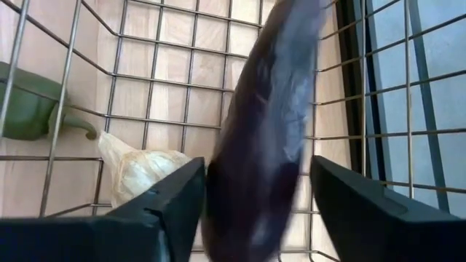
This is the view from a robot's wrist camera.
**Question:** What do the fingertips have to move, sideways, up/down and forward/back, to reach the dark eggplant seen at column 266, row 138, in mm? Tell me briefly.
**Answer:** 2 mm right, 22 mm up and 13 mm back, gripper frame.

